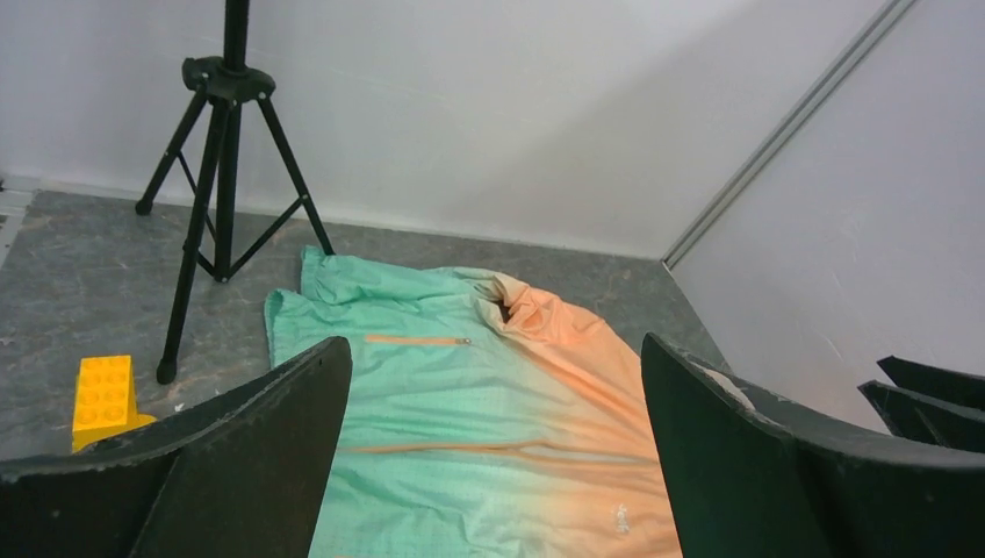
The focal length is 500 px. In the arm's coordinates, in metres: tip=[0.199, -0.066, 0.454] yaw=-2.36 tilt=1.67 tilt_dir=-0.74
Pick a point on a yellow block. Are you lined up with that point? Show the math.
Yellow block: pixel (107, 415)
Spot straight below the gripper: below the picture
Offset right in the picture ≈ -0.190 m
Offset up in the picture ≈ 0.105 m
Picture right, in the arm's axes = (cos(yaw), sin(yaw)) = (cos(-2.36), sin(-2.36)) = (-0.710, -0.704)
Picture up, in the arm's axes = (-sin(yaw), cos(yaw)) = (0.704, -0.710)
Move = offset right × picture right + offset up × picture up = -0.190 × (-0.710, -0.704) + 0.105 × (0.704, -0.710) = (0.209, 0.059) m
New position = tip + move = (0.199, -0.066) + (0.209, 0.059) = (0.408, -0.007) m
Length of the move = √(0.209² + 0.059²) = 0.217 m
Lined up (within 0.02 m)? 0.217 ≥ 0.02, so no
